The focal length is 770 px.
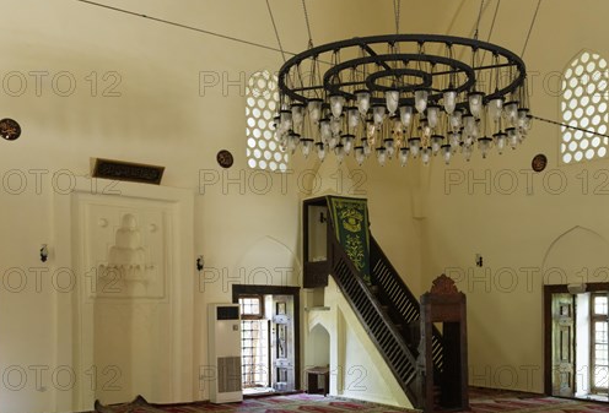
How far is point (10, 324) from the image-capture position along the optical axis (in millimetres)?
7859

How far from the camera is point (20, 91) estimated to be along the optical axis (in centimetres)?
816

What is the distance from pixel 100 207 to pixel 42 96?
134 cm

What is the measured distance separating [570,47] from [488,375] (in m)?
4.43

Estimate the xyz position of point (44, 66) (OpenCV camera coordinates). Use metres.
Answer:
(-2.79, -1.50, 8.33)

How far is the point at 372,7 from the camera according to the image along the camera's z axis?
11257 millimetres

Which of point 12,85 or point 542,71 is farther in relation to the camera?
point 542,71

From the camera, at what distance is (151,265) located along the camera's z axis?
29.4 ft

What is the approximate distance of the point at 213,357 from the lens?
9225 millimetres

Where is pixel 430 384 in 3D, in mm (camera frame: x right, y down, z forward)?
(1324, 1873, 8021)

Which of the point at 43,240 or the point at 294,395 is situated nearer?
the point at 43,240

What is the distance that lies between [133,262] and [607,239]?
5.52 m

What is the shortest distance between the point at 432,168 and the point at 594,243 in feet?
9.65

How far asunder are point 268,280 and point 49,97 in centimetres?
353

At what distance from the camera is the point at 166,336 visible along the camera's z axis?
902 cm

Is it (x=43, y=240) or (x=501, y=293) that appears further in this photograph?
(x=501, y=293)

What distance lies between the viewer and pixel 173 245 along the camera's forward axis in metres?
9.16

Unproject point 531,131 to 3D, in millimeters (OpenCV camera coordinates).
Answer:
(2923, -966, 9871)

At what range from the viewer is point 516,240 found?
1002 centimetres

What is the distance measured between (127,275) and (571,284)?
534 cm

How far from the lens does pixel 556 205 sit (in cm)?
951
